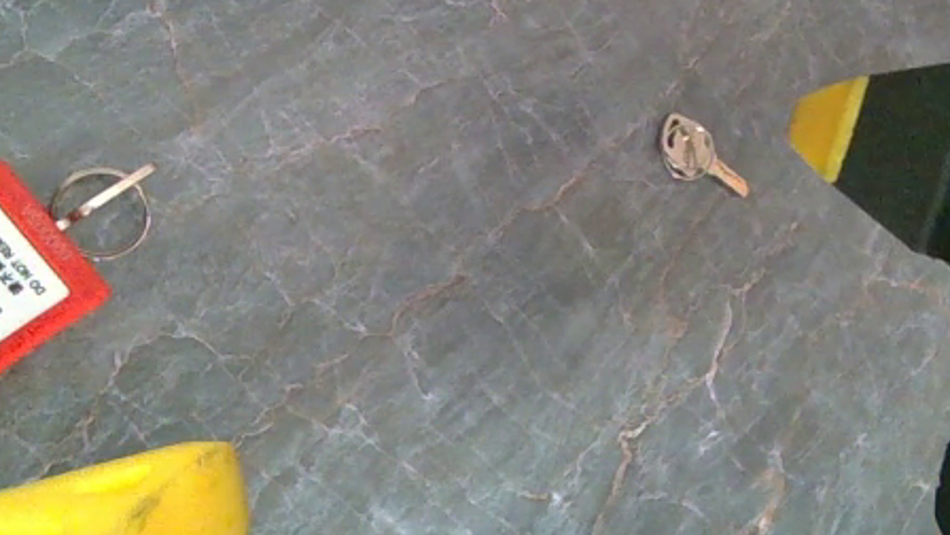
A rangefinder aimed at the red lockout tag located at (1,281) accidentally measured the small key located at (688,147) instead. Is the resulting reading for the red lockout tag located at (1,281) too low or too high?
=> too high
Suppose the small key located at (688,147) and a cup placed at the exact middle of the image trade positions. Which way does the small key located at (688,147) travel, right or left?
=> left
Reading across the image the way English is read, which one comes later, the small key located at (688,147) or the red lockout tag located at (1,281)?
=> the small key
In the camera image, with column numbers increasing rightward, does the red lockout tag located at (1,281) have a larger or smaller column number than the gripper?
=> smaller
